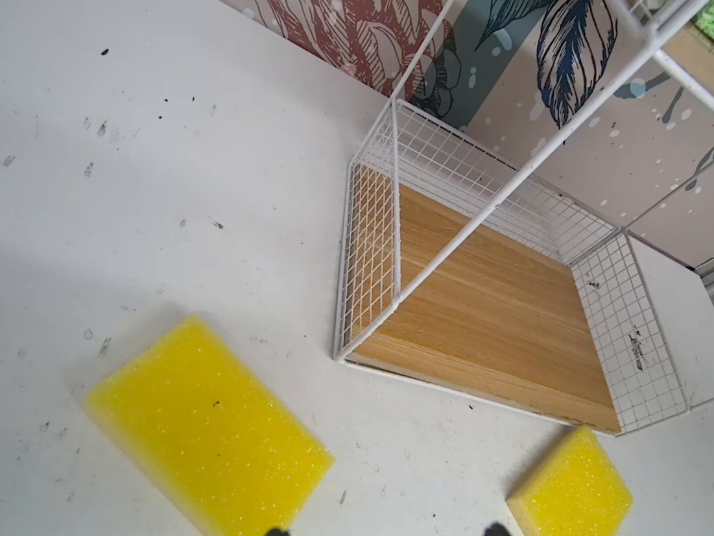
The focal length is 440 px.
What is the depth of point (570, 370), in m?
0.427
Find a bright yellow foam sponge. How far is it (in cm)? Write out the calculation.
Position in the image: (194, 418)
Endpoints: (135, 357), (292, 520)
Size in pixels = sqrt((292 - 135)**2 + (520 - 357)**2) = 226 px
True size ~ 11.3 cm
Depth = focal length * true size / size in pixels = 440 * 11.3 / 226 = 22.0 cm
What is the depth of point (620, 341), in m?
0.534
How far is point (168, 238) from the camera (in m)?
0.291
